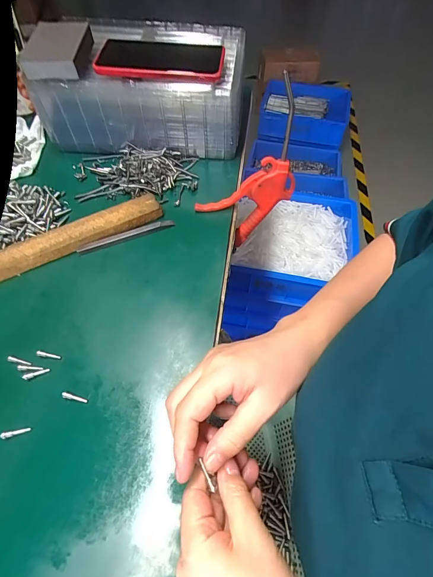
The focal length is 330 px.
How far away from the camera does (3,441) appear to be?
0.966 feet

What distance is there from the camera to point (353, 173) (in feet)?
4.943

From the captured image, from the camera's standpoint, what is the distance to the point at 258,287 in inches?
32.93

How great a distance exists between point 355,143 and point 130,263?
5.359 feet

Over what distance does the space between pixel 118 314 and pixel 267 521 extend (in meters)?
0.278

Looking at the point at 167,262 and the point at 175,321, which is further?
the point at 167,262

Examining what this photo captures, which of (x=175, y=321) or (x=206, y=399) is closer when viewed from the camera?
(x=206, y=399)

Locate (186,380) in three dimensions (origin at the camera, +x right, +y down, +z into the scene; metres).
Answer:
(-0.022, 0.069, 0.249)

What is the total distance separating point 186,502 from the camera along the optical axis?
219 millimetres

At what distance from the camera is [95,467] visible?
0.285 meters

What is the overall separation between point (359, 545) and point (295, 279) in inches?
24.78

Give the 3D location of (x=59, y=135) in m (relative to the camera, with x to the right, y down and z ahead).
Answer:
(-0.221, -0.215, 0.469)

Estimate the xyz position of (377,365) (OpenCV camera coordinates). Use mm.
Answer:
(91, 44, 188)

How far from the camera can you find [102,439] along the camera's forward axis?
297 millimetres

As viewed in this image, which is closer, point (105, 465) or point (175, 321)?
point (105, 465)

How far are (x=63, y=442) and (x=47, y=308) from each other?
5.60 inches

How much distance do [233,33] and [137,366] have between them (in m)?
0.471

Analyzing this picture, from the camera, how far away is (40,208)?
0.425 m

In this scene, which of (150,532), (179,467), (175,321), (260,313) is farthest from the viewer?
(260,313)

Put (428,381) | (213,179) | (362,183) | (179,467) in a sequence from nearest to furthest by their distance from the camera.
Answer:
(428,381)
(179,467)
(213,179)
(362,183)

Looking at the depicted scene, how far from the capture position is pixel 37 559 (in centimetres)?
25.2

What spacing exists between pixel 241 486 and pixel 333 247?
722 mm

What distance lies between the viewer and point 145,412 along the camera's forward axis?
1.016 ft
